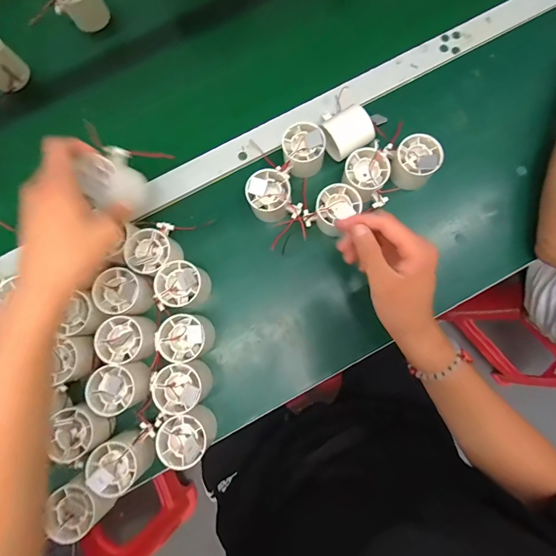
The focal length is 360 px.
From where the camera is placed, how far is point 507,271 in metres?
0.445

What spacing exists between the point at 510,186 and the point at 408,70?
0.216 meters

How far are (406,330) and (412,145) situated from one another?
0.783 ft

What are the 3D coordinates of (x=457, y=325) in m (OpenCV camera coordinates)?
(0.539, 0.139, 1.062)

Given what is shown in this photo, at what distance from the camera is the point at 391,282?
0.333m

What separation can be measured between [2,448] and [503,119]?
2.084 feet

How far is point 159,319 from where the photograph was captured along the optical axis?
0.456m

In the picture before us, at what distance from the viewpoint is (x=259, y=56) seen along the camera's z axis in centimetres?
90.2

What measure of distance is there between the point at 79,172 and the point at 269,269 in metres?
0.275

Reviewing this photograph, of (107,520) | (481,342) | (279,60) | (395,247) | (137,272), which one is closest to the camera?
(395,247)

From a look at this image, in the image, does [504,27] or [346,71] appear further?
[346,71]

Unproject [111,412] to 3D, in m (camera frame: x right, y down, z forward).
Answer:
(-0.185, 0.148, 0.424)

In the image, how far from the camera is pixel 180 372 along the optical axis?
0.423 m

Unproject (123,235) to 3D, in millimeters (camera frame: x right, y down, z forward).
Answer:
(-184, -53, 439)

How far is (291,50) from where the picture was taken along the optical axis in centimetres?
87.2

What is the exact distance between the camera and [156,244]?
1.454 feet

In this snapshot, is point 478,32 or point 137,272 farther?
point 478,32

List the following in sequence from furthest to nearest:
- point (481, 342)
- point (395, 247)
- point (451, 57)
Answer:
point (481, 342) > point (451, 57) > point (395, 247)

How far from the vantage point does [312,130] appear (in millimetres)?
439

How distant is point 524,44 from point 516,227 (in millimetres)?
263

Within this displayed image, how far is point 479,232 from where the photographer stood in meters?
0.455

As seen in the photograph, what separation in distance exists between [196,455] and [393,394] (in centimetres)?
29.4
